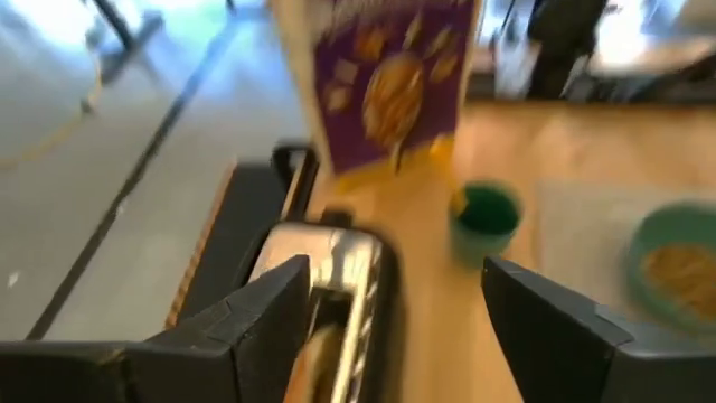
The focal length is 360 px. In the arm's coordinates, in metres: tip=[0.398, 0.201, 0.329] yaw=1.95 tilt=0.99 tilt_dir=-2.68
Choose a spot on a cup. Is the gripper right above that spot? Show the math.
Cup: pixel (483, 227)
Spot straight below the gripper: below the picture
Error right in the picture ≈ 0.105 m
Error up in the picture ≈ 0.195 m
Picture right, in the arm's axes = (cos(yaw), sin(yaw)) = (cos(1.95), sin(1.95)) = (-0.370, 0.929)
Picture up, in the arm's axes = (-sin(yaw), cos(yaw)) = (-0.929, -0.370)
Move = error right * picture right + error up * picture up = 0.105 * (-0.370, 0.929) + 0.195 * (-0.929, -0.370) = (-0.220, 0.025) m
Target = tip + move = (0.398, 0.201) + (-0.220, 0.025) = (0.178, 0.226) m
Distance to move = sqrt((-0.220)^2 + 0.025^2) = 0.221 m
Lined up (within 0.02 m)? 0.221 >= 0.02, so no
